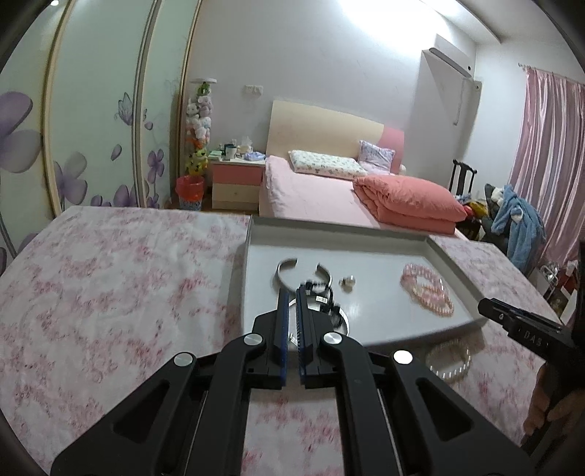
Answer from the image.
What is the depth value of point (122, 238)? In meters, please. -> I'd estimate 0.271 m.
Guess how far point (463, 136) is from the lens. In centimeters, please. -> It's roughly 226.9 cm from the lens.
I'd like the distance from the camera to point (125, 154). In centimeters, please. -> Looks like 102.7 cm.
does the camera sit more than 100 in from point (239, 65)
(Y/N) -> N
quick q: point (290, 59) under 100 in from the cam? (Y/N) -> Y
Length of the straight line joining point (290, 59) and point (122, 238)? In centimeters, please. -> My estimate is 222.6 cm.
